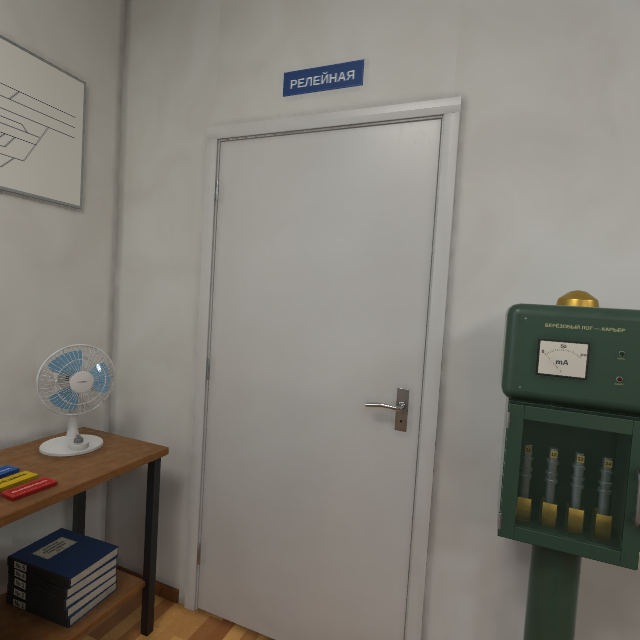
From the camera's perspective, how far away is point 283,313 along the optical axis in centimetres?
163.6

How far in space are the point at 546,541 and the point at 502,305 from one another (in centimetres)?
66.1

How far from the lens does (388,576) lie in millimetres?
1494

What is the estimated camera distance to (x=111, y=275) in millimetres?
1954

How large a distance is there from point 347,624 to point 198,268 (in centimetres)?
149.5

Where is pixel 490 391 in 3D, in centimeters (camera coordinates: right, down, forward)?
(54.7, 22.9, 135.1)

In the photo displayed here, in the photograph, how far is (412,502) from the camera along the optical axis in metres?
1.456

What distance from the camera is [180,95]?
71.05 inches

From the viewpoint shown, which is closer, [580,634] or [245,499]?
[580,634]

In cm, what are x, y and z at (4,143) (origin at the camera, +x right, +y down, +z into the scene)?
(-111.3, -62.3, 148.7)

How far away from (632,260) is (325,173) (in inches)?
39.80

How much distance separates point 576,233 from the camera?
1252 mm

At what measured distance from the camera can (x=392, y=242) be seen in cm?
146.6

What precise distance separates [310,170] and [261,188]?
8.50 inches

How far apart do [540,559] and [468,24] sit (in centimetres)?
160.5

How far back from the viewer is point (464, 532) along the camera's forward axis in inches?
54.73

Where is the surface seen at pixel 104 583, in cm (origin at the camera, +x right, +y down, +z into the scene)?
(-79.1, 96.7, 154.7)

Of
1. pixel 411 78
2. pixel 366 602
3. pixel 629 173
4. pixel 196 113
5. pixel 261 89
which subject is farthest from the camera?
pixel 196 113

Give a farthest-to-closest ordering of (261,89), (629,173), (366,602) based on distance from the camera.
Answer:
1. (261,89)
2. (366,602)
3. (629,173)

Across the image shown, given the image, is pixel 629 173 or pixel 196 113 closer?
pixel 629 173

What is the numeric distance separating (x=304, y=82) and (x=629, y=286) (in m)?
1.286

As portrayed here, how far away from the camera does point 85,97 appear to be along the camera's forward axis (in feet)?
5.763

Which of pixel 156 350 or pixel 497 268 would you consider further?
pixel 156 350
